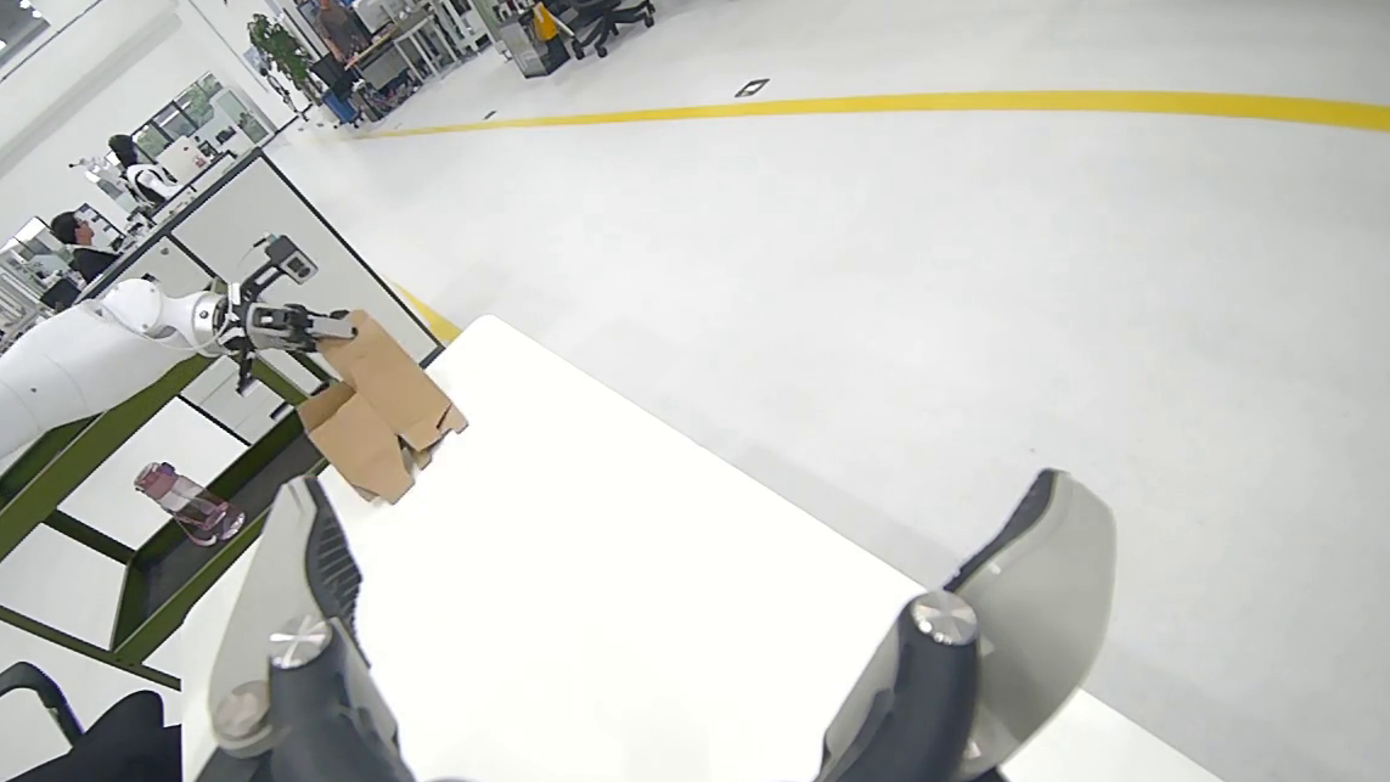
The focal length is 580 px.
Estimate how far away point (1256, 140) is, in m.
1.121
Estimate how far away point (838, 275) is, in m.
1.455
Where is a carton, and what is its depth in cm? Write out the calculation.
Position in the image: (382, 420)
Opposite edges: (324, 457), (417, 364)
Apparent span = sqrt((417 - 324)**2 + (457 - 364)**2) = 132 px
Actual span ~ 14.7 cm
Depth = focal length * actual span / apparent span = 580 * 14.7 / 132 = 64.6 cm
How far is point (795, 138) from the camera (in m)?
1.917
